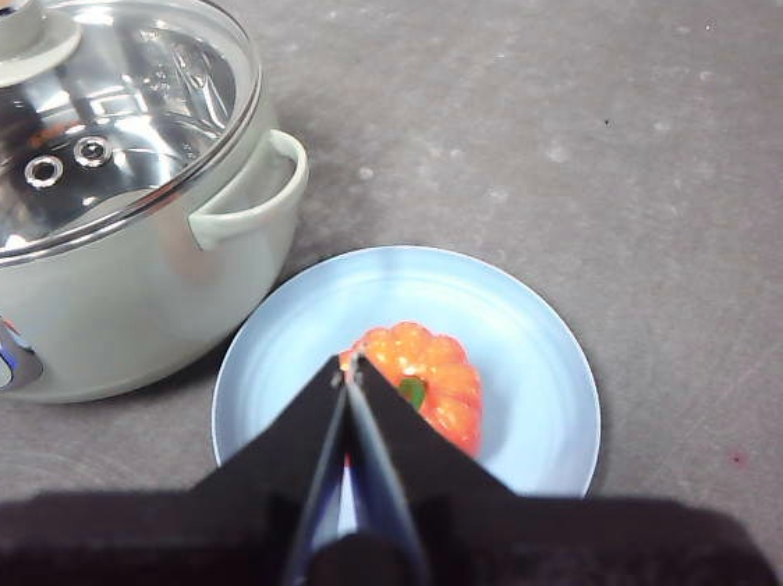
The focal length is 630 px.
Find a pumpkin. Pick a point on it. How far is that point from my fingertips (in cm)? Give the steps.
Where the fingertips would meet: at (347, 371), depth ≈ 13.4 cm
Pumpkin: at (438, 379), depth ≈ 29.9 cm
Ahead = object depth − fingertip depth = 29.9 − 13.4 = 16.5 cm
Right of the fingertips ≈ 4.3 cm
Down from the fingertips ≈ 3.6 cm
Straight-line distance = √(ahead² + right² + down²) = √(16.5² + 4.3² + 3.6²) = 17.4 cm
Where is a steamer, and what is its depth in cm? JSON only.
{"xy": [102, 280], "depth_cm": 28.2}
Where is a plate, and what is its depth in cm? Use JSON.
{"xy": [532, 363], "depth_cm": 35.7}
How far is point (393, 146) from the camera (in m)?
0.498
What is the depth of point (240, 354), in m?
0.360
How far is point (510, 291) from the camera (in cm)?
37.4
